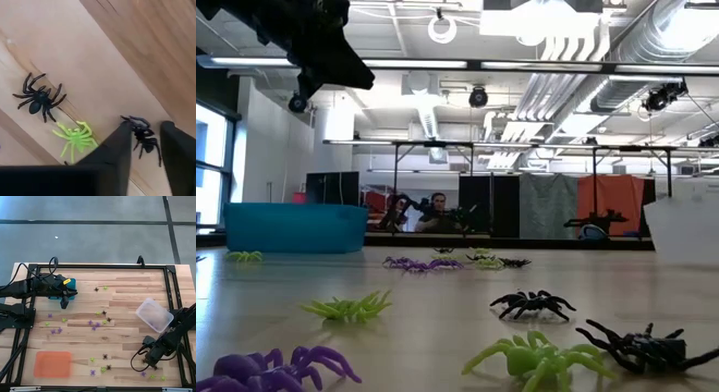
the surface at (160,27) compared to the surface at (115,96), nearer ... The surface at (160,27)
true distance the black spider seen at (145,140) to the surface at (115,96) ... 1.4 inches
farther object (the surface at (125,135) | the black spider seen at (145,140)) ... The black spider seen at (145,140)
the surface at (143,102) camera range ... 3.9 inches
